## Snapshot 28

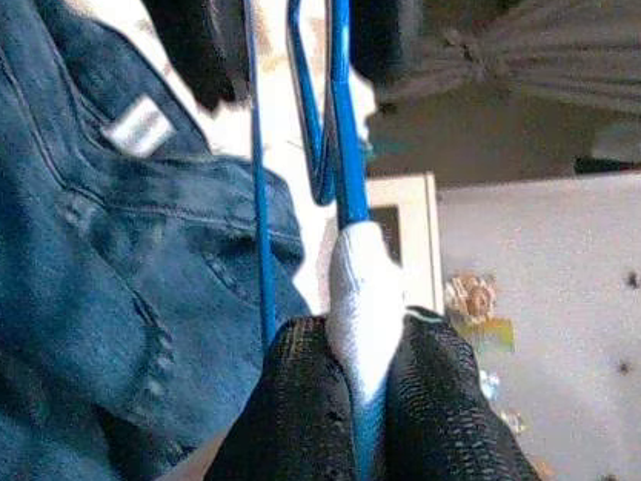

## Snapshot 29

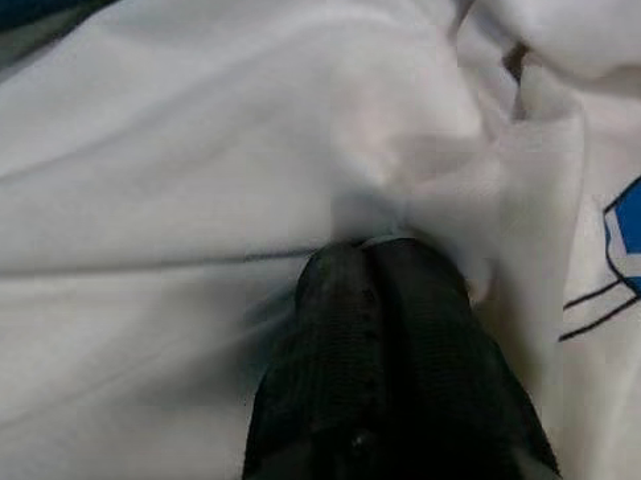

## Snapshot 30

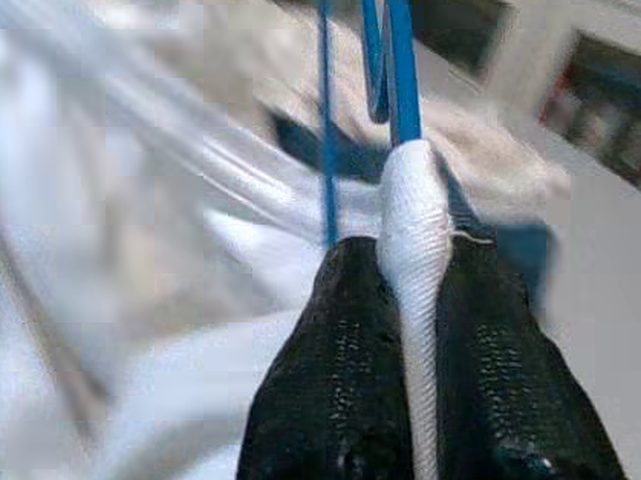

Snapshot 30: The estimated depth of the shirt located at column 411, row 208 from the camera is eight centimetres.
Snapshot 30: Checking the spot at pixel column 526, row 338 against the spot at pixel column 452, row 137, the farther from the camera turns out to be the spot at pixel column 452, row 137.
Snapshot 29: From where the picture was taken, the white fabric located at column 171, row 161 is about nine centimetres away.
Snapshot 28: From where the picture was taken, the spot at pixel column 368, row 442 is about seven centimetres away.
